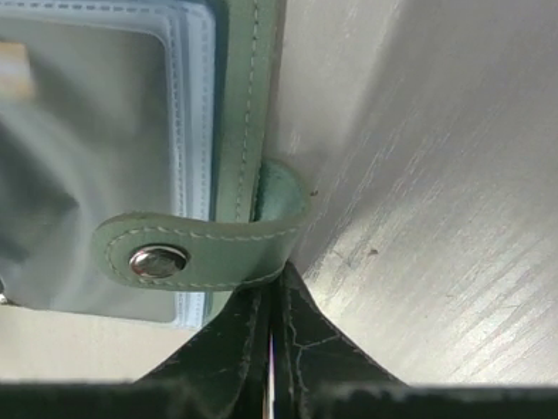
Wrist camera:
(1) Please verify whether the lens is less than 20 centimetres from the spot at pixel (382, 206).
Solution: yes
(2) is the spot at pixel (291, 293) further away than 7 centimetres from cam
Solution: yes
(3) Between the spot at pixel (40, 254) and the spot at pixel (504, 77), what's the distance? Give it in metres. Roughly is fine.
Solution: approximately 0.10 metres
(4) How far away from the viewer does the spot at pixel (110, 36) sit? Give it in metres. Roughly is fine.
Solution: approximately 0.10 metres
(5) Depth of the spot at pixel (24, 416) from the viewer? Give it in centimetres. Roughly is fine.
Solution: approximately 3 centimetres
